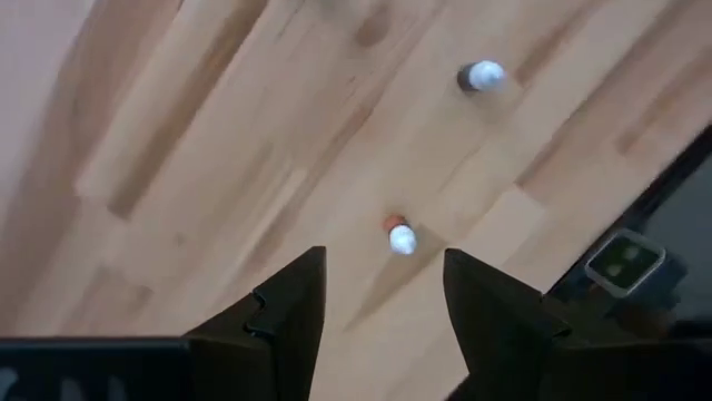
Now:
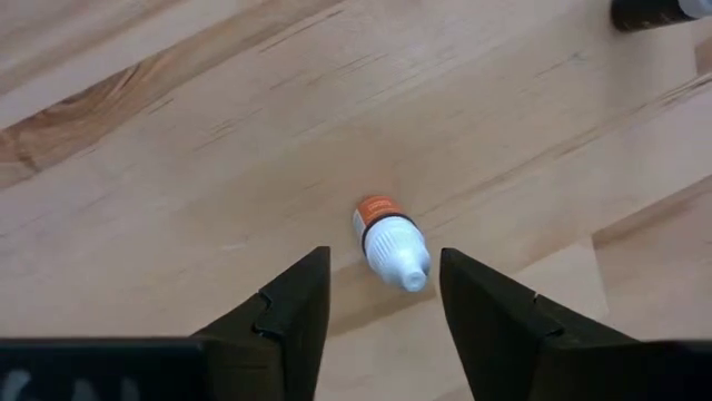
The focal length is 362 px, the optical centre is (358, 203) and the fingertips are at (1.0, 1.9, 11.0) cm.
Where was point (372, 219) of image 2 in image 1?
[390, 227]
